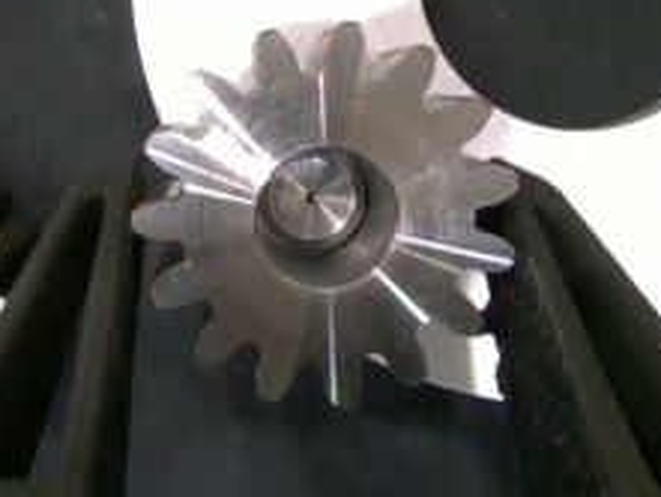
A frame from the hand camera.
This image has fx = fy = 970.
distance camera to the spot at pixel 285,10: 5.9 in
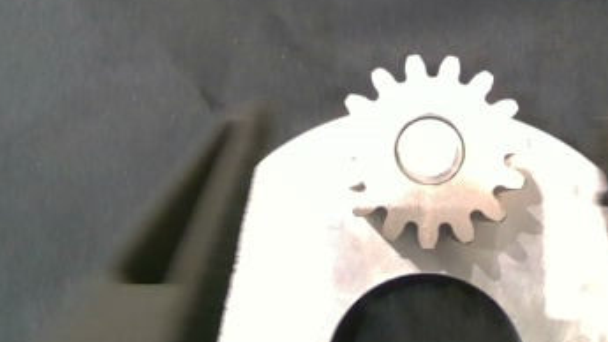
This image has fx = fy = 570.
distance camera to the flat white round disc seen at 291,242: 5.7 in
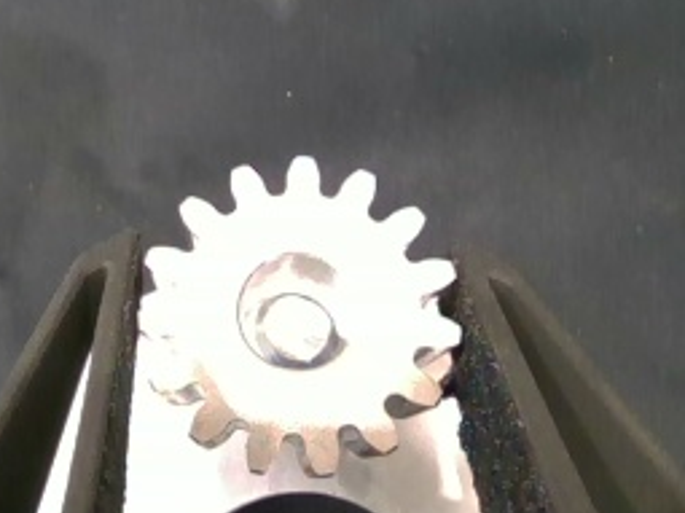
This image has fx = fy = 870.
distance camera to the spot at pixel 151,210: 6.8 in
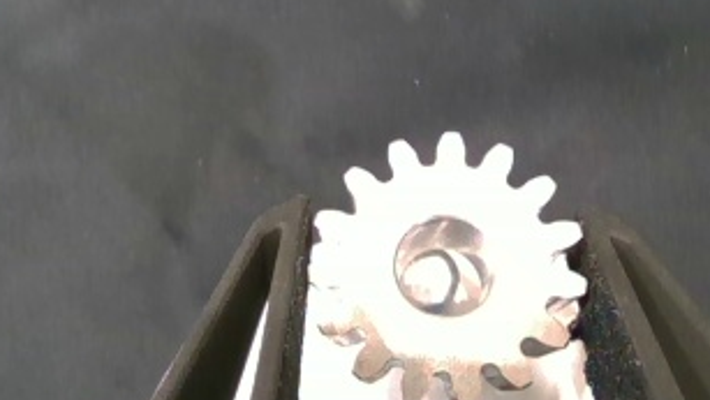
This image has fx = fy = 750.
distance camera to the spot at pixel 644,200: 7.1 in
